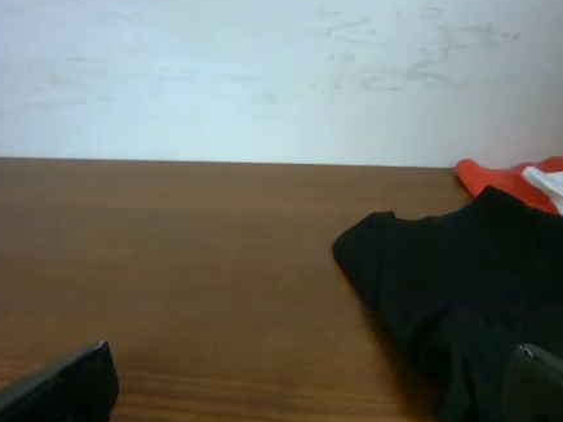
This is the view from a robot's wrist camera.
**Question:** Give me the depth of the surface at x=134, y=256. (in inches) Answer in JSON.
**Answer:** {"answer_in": 17.3}

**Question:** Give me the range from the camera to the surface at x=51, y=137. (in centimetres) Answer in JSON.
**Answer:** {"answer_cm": 65.4}

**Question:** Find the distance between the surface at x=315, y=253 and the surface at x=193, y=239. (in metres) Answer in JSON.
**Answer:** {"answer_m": 0.135}

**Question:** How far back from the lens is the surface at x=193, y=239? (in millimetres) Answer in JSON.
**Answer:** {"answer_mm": 462}

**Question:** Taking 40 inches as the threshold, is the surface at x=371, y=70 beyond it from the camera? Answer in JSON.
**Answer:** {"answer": false}

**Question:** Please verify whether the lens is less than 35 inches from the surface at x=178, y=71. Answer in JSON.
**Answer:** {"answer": true}

